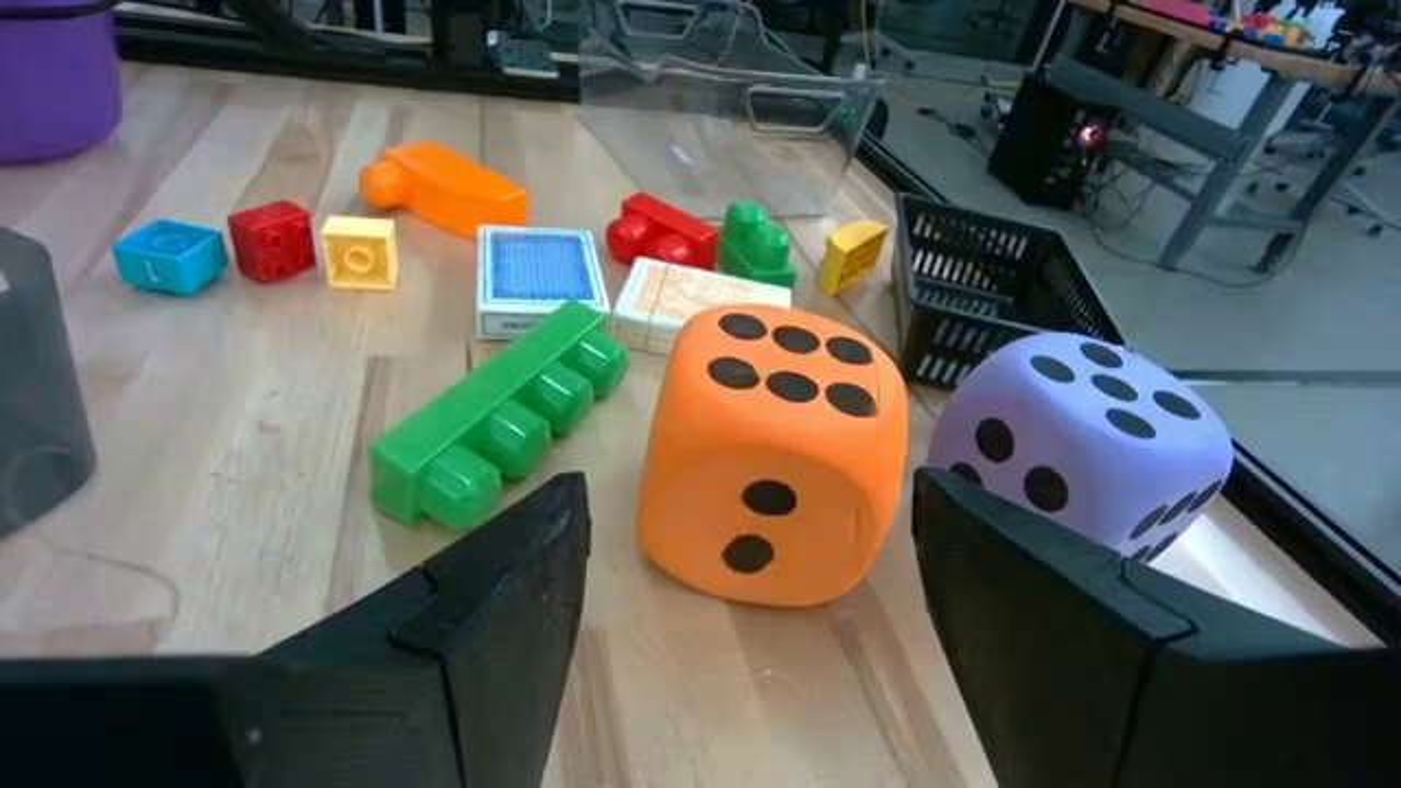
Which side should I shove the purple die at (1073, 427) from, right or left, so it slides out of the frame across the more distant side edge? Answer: right
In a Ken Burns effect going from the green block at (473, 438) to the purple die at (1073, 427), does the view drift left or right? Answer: right
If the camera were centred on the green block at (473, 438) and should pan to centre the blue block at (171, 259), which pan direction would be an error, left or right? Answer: right
